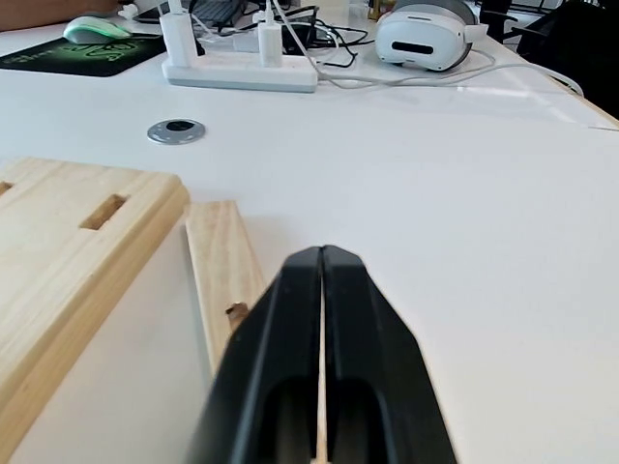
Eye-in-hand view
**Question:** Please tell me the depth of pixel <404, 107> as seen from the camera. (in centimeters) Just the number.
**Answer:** 41.1

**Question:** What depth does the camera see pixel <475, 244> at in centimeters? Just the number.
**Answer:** 22.3

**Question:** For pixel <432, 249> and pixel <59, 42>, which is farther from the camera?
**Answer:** pixel <59, 42>

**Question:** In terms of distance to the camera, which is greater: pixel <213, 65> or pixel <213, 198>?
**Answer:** pixel <213, 65>

